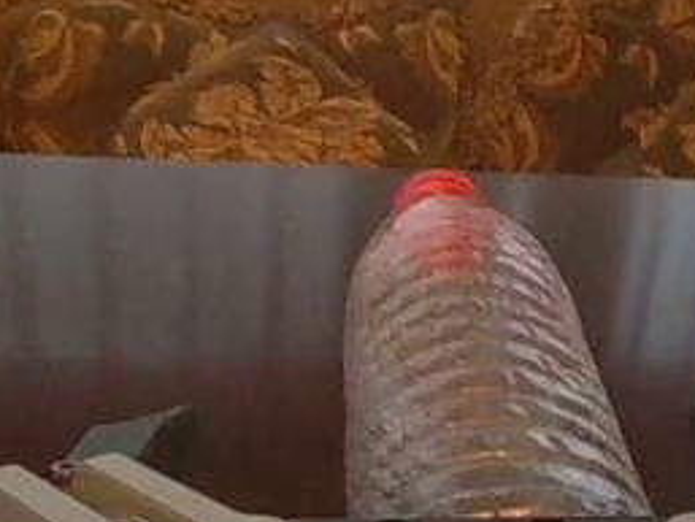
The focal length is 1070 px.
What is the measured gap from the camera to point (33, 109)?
1387 millimetres

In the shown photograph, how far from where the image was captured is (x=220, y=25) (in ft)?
4.763

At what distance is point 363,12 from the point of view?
58.47 inches

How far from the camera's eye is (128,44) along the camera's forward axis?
1.404 metres

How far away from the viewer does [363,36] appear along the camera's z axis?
1.461 metres

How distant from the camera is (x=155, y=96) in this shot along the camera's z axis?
137.1 cm

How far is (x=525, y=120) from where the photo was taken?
142.9cm

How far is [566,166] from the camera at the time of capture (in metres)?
1.397

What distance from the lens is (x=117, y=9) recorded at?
1.418m
